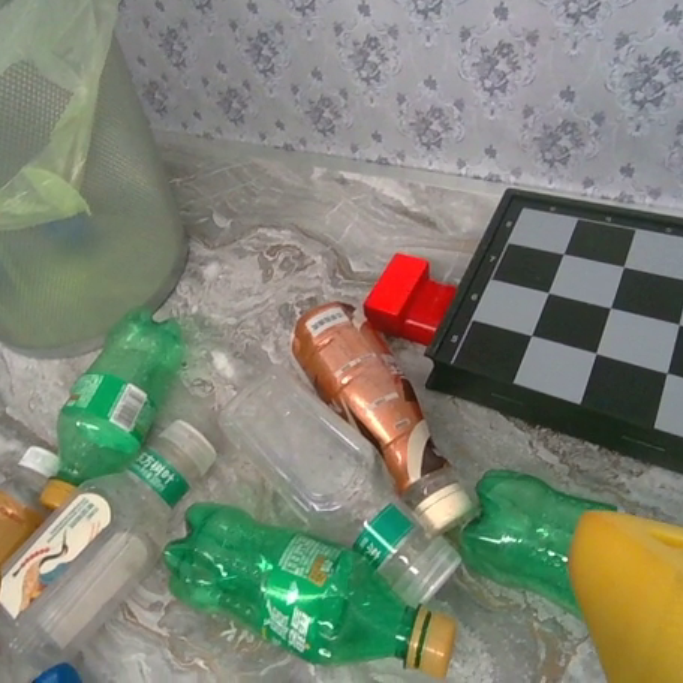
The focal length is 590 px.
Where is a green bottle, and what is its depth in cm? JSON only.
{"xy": [303, 592], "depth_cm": 29.9}
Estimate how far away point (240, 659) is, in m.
0.341
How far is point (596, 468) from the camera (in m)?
0.365
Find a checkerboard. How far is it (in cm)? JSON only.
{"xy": [599, 322], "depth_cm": 38.2}
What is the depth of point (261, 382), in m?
0.377
